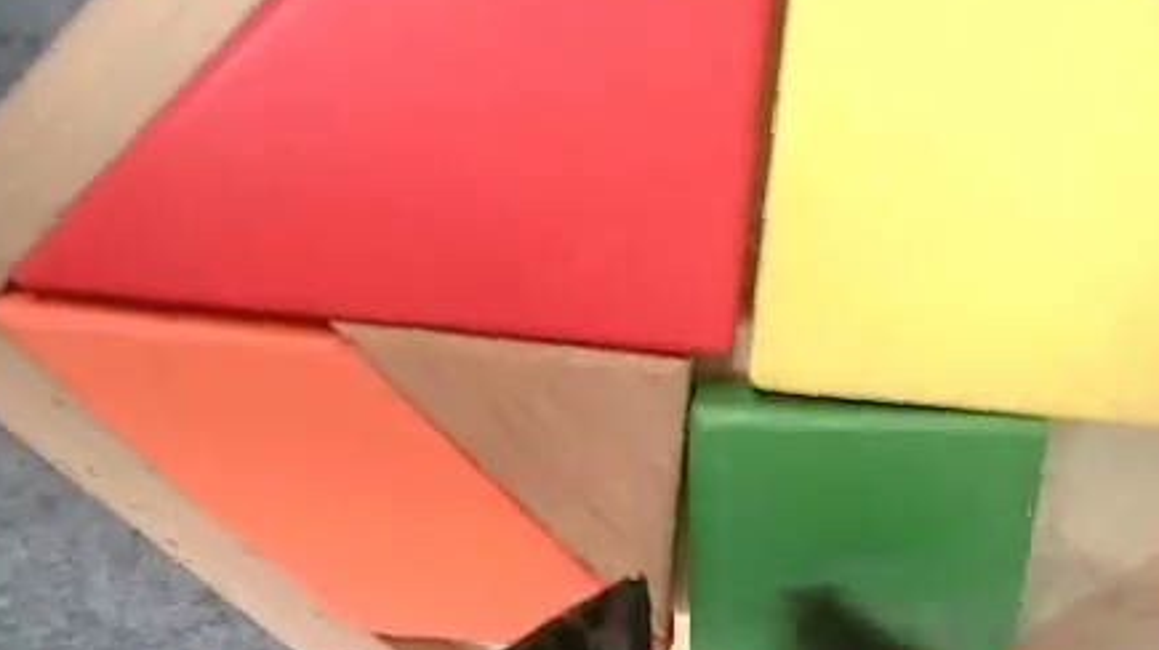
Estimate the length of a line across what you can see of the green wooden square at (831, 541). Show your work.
True span ≈ 3.6 cm
Edge pixels: (684, 529), (1027, 558)
Apparent span = √((1027 - 684)² + (558 - 529)²) = 344 px
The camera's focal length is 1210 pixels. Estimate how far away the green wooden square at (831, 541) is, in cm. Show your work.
Depth = focal length · true span / apparent span = 1210 · 3.6 / 344 = 12.7 cm
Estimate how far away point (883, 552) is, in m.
0.13
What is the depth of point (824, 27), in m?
0.10
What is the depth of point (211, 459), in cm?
12.5
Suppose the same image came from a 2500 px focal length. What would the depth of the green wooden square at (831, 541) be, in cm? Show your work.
Depth = focal length · true span / apparent span = 2500 · 3.6 / 344 = 26.2 cm
